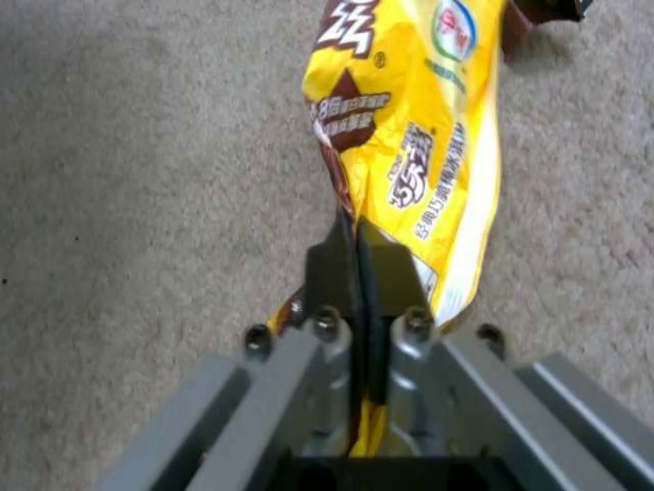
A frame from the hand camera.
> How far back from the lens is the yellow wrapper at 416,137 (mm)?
Somewhere near 132 millimetres.
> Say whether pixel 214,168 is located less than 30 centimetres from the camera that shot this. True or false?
true
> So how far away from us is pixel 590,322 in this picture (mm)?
It's 122 millimetres away.
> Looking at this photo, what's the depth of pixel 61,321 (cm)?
I'd say 13.2 centimetres.
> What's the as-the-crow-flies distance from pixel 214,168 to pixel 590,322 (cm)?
Just about 16.0 centimetres.
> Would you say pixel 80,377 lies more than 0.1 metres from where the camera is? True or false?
true
